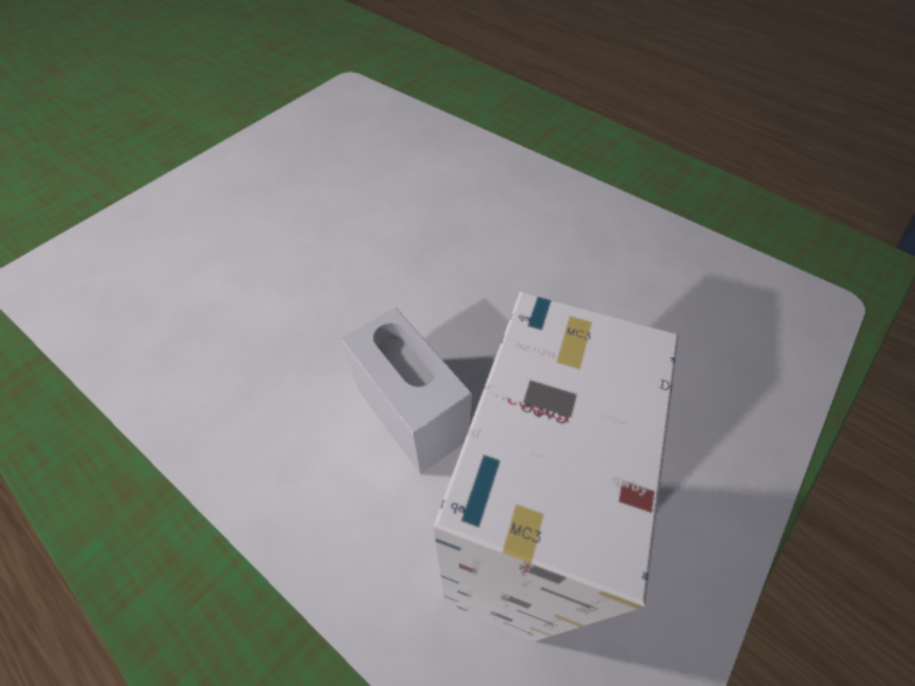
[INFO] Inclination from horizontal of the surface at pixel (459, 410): 89 deg
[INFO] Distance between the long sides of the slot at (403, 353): 2 cm
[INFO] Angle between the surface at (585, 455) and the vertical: 90 deg
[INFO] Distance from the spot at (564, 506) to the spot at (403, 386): 15 cm
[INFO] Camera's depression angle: 56 deg
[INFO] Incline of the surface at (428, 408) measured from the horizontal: 0 deg
